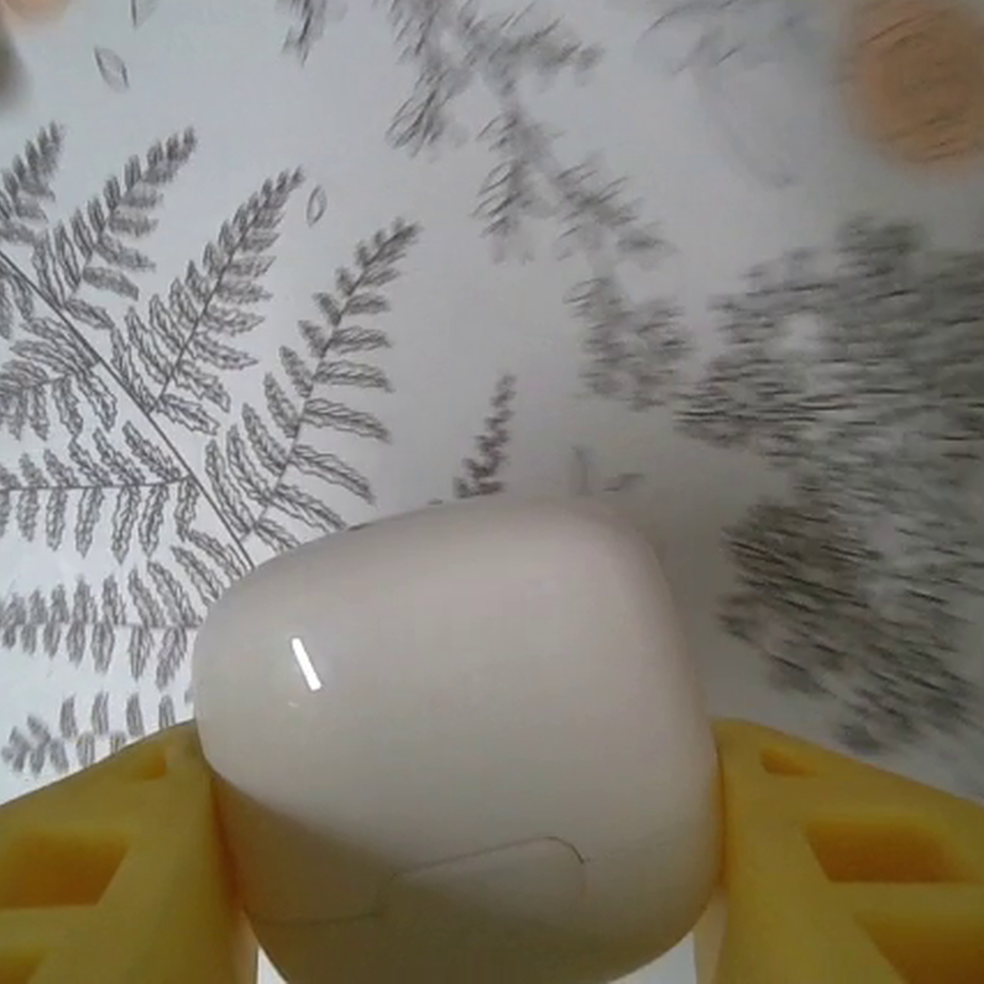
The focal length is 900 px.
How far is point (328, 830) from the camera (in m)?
0.07
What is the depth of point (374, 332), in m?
0.14
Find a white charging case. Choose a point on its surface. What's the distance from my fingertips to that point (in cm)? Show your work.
Where the fingertips would meet: at (469, 773), depth ≈ 9.3 cm
White charging case: at (455, 720), depth ≈ 7.2 cm
Forward = object depth - fingertip depth = 7.2 - 9.3 = -2.1 cm
Right of the fingertips ≈ -0.1 cm
Down from the fingertips ≈ -1.2 cm
Straight-line distance = √(forward² + right² + down²) = √((-2.1)² + (-0.1)² + (-1.2)²) = 2.4 cm
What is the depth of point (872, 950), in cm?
5.6
